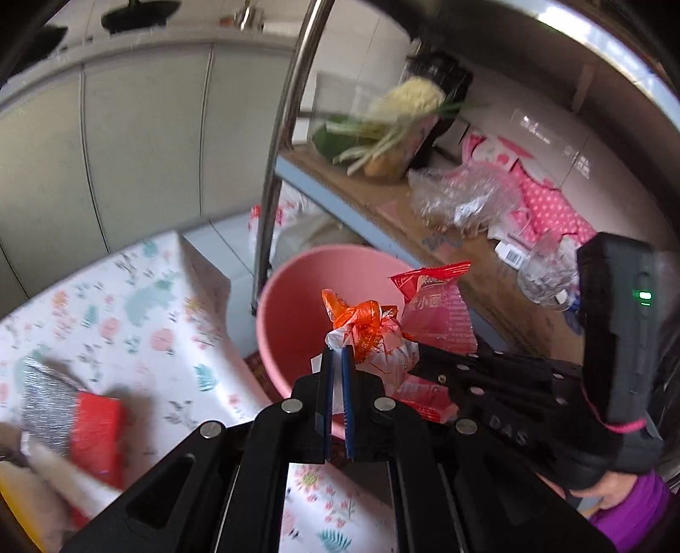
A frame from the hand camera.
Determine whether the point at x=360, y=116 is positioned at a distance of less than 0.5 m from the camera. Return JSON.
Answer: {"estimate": true}
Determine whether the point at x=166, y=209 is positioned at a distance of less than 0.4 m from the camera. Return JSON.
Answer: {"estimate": false}
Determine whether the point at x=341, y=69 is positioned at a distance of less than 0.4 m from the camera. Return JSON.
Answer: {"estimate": false}
